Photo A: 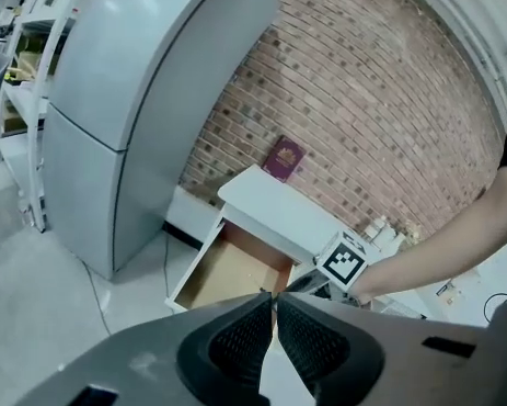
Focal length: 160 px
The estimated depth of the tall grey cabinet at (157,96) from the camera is 41.5 cm.
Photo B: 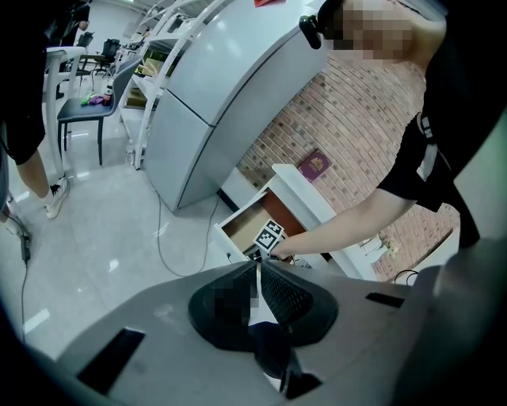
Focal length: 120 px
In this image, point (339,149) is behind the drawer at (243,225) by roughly 22.0 cm.
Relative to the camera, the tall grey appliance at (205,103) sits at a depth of 40.1 cm.
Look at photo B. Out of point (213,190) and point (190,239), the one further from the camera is point (213,190).
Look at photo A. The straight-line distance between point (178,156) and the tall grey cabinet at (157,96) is 39.5 cm.
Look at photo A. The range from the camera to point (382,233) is 90.6 cm.
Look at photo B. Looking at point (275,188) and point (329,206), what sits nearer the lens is point (275,188).
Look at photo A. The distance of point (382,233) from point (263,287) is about 90.7 cm.
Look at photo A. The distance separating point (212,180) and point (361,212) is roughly 99.3 cm.
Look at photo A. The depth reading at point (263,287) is 54.8 cm.
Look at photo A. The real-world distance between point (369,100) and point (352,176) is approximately 46.9 cm.
